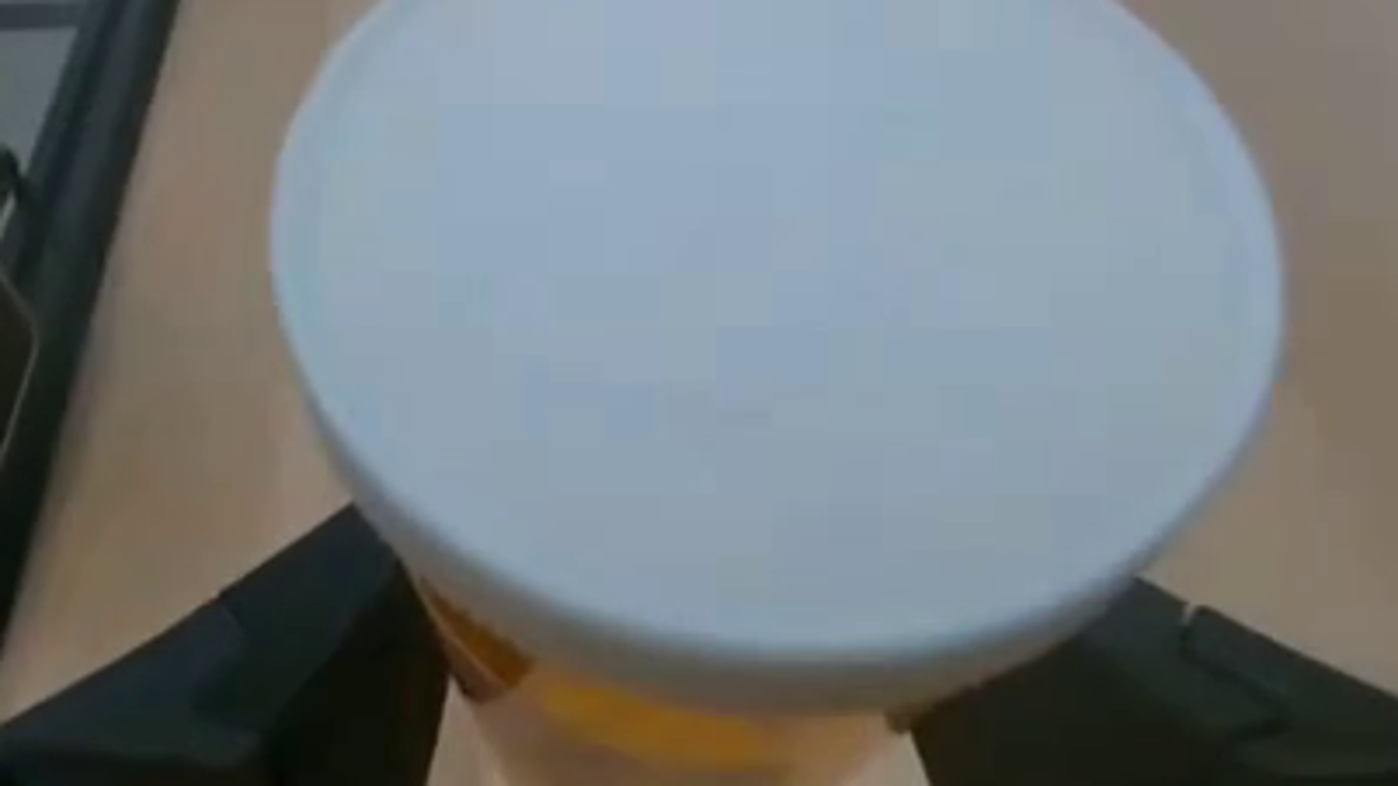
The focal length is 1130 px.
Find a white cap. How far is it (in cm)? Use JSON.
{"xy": [777, 273], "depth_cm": 5.3}
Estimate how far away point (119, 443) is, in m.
0.247
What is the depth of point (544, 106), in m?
0.056
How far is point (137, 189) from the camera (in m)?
0.297
